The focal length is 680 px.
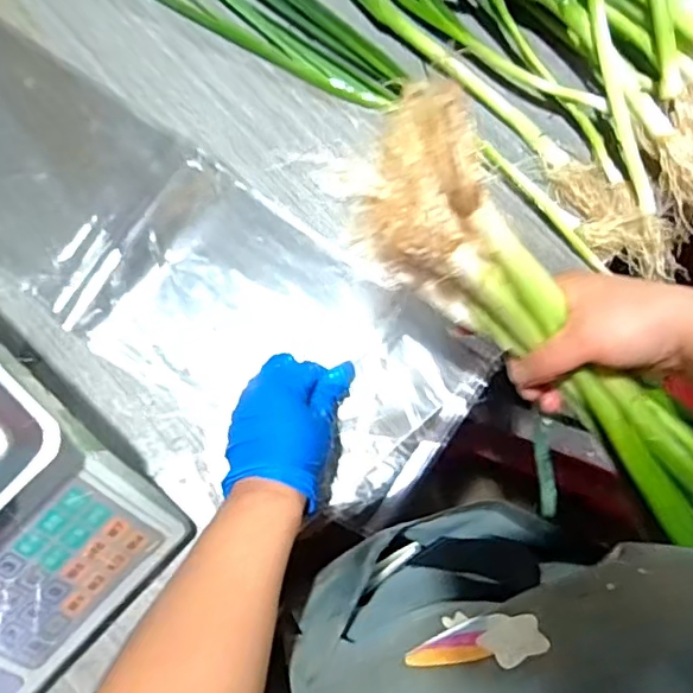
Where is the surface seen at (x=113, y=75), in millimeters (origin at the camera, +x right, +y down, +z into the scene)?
(-203, -236, 592)

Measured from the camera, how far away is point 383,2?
598 mm

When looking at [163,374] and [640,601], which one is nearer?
[640,601]

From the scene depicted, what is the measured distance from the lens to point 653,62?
1.829ft

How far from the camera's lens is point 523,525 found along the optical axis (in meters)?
0.42

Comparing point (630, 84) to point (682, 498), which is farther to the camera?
point (630, 84)

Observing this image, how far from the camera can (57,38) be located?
60.0 centimetres

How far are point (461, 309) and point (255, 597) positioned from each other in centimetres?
20.3

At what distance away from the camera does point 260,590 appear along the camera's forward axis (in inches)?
14.75

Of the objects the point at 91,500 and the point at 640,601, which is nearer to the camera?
the point at 640,601

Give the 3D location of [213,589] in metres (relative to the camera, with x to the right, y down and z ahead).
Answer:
(-0.070, 0.128, 0.359)

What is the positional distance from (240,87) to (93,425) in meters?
0.31

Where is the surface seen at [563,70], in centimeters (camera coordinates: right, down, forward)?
(19.1, -24.3, 60.0)

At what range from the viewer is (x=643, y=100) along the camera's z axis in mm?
539

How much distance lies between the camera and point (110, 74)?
0.59m

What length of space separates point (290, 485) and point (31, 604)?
18.5cm

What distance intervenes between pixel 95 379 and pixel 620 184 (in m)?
0.45

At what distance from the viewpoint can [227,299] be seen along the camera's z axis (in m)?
0.55

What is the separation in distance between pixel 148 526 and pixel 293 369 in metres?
0.14

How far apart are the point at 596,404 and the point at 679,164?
245 mm

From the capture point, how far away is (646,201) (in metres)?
0.55

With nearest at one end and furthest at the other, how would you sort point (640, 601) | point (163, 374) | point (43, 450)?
point (640, 601) → point (43, 450) → point (163, 374)

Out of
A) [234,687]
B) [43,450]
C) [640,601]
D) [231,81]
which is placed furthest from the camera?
[231,81]
